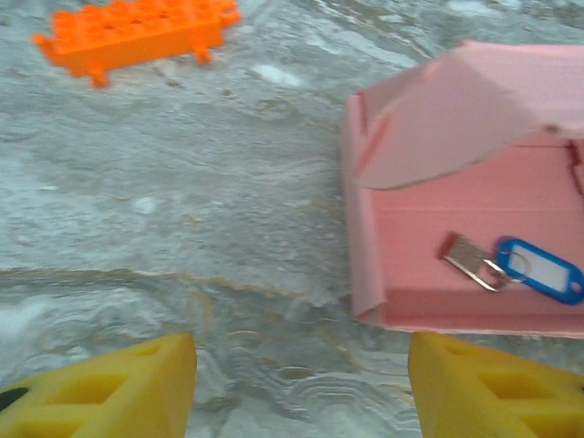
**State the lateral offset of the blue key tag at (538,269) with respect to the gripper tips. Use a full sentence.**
The sideways correction needed to align the end effector with the blue key tag at (538,269) is 5in right.

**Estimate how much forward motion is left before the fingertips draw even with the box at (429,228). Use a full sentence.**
Measured along the approach axis, the fingertips are short of the box at (429,228) by 4in.

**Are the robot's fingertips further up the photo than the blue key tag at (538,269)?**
No.

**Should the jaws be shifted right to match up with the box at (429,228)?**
Yes.

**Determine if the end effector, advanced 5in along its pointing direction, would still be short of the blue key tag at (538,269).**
No.

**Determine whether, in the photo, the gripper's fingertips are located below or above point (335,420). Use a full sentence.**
In the photo, the gripper's fingertips are above point (335,420).

